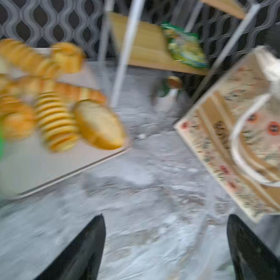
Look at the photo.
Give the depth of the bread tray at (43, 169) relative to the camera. Roughly 0.398 m from the viewpoint.
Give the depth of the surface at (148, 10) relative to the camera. Roughly 0.603 m from the viewpoint.
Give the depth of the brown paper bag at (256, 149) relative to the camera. Roughly 0.363 m from the viewpoint.
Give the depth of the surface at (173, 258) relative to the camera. Roughly 0.385 m from the viewpoint.
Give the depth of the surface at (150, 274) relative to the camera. Roughly 0.362 m from the viewpoint.
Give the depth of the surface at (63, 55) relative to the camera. Roughly 0.518 m from the viewpoint.
